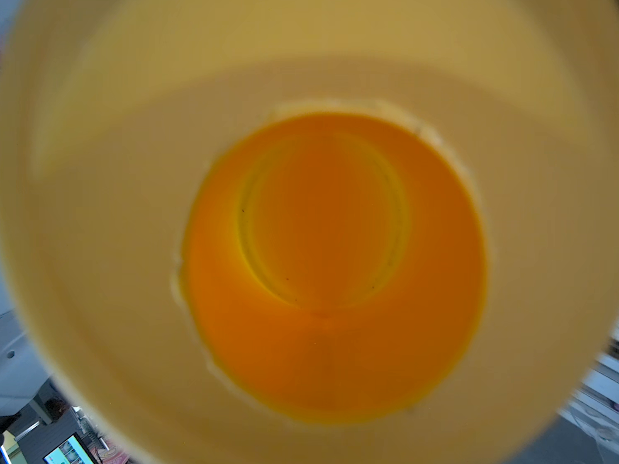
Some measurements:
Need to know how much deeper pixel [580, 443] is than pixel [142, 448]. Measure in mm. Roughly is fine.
214 mm.
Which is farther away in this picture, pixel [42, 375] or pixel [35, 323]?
Pixel [42, 375].
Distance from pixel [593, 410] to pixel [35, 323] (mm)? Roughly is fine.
420 mm.
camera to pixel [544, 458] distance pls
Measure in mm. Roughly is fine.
309 mm.
